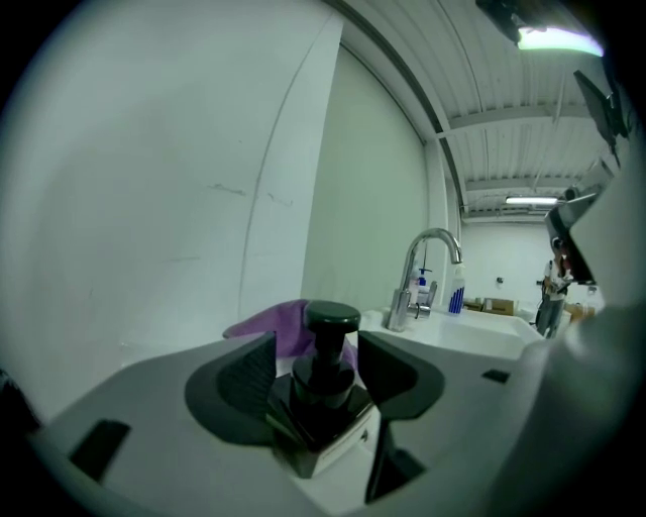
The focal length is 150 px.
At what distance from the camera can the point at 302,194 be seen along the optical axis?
0.24 metres

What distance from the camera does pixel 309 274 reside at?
1.532 feet

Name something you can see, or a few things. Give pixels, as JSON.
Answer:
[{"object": "black pump bottle", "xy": [320, 397]}]

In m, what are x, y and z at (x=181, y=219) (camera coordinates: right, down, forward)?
(-0.163, -0.046, 0.139)

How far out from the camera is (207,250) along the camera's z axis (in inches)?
6.33

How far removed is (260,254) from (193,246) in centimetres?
8.7

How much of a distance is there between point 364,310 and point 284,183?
647 mm

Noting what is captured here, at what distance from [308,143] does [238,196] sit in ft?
0.54

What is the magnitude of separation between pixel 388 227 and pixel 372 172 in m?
0.30

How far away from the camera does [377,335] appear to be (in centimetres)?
8.4

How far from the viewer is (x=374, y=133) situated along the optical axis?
2.272ft

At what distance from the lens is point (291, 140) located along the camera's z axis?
21.9cm

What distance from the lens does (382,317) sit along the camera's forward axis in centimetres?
36.2

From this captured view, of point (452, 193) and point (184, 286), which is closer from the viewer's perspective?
point (184, 286)

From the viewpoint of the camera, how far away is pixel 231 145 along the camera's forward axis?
6.50 inches

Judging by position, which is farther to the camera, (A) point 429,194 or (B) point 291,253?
(A) point 429,194

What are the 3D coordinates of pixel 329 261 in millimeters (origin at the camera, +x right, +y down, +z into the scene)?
(31, 8, 519)

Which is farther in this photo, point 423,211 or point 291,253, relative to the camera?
point 423,211
